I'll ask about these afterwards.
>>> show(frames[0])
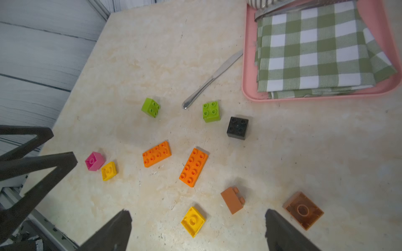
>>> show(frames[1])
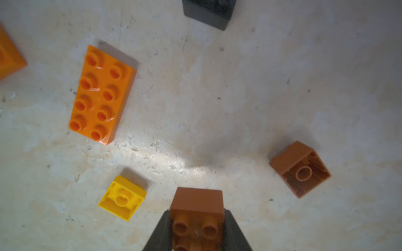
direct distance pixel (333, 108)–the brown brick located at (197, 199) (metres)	0.136
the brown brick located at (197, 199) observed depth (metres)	0.090
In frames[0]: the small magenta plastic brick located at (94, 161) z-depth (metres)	0.344
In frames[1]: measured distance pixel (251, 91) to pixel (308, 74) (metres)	0.046
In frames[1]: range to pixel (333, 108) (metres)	0.122
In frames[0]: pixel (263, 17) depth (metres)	0.296
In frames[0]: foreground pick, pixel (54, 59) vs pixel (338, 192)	pixel (338, 192)
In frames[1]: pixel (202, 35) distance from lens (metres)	0.104
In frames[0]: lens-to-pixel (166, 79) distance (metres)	0.366
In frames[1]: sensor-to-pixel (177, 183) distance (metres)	0.141
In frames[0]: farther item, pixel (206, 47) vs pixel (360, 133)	pixel (206, 47)
